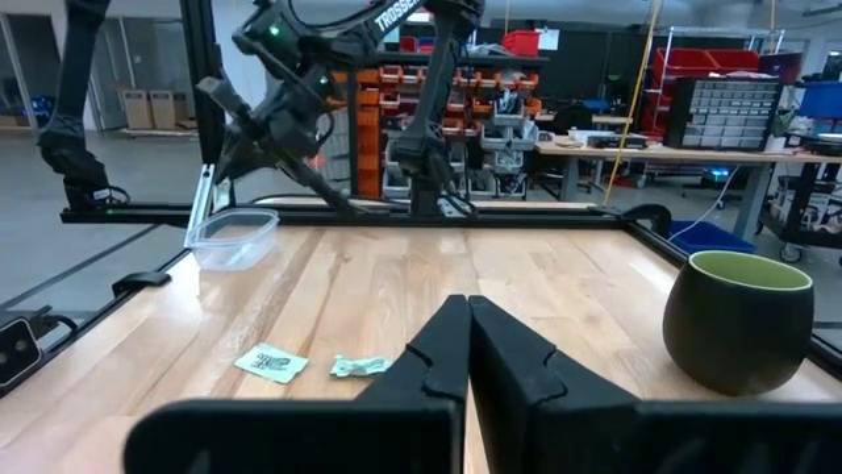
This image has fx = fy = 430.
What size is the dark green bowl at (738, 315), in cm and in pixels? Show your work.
Actual size ≈ 12.4 cm
Edge pixels: (722, 393), (753, 255)
Size in the image = √((753 − 722)² + (393 − 255)²) = 141 px
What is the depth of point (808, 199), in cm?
254.2
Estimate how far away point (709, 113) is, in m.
2.180
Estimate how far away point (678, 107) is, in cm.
224.8
